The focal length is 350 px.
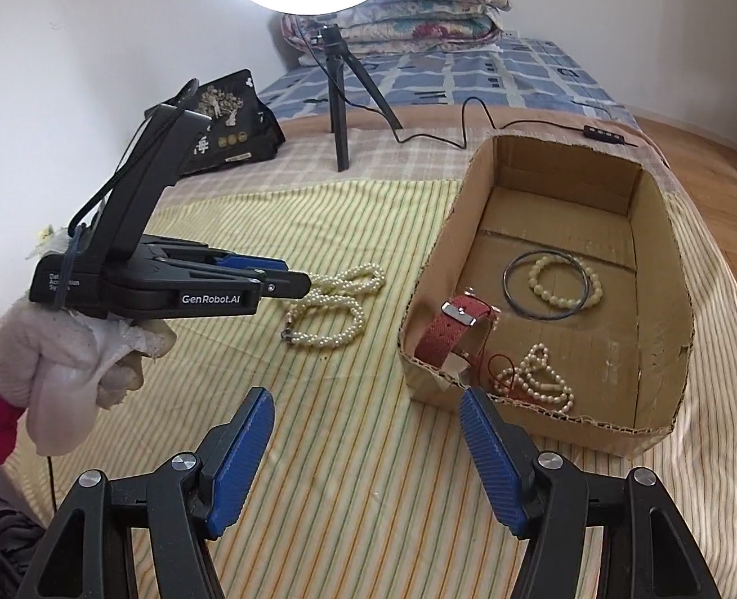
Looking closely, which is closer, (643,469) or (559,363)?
(643,469)

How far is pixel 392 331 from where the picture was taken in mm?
255

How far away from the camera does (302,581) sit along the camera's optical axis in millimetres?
154

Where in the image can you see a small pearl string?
(534,381)

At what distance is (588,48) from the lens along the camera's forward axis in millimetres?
997

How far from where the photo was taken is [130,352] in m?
0.162

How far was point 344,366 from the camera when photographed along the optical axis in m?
0.245

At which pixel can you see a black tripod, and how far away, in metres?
(340, 95), 0.396 metres

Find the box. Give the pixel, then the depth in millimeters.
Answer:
(661, 288), 188 millimeters

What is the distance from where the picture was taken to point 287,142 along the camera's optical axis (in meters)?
0.525

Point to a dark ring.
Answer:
(562, 279)

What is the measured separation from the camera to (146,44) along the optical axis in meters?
0.499

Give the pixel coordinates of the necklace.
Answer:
(331, 305)

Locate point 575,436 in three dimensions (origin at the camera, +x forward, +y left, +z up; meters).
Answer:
(0.149, -0.110, -0.072)

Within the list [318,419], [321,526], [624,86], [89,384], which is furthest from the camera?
[624,86]

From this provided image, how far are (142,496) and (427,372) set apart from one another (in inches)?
5.39

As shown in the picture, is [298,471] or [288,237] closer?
[298,471]

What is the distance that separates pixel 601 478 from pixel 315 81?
3.456ft

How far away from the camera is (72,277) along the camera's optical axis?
0.115m

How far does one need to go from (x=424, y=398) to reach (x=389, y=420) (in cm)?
2.8

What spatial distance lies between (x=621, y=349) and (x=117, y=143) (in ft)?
2.800

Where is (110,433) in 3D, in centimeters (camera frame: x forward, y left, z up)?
(23.8, 23.9, -12.4)

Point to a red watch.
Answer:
(449, 330)
